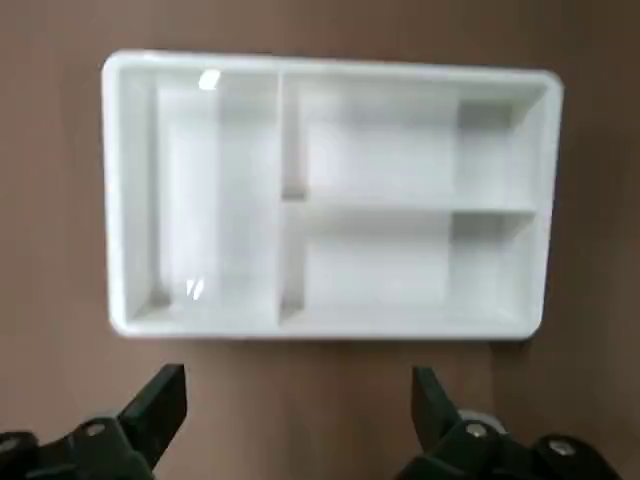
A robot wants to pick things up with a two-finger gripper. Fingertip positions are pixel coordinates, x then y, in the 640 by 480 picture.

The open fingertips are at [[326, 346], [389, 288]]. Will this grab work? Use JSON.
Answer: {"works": false, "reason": "off_balance"}

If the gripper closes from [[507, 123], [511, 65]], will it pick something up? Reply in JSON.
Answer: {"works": false, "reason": "off_balance"}

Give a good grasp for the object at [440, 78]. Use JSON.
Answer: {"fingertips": [[334, 116], [336, 56]]}

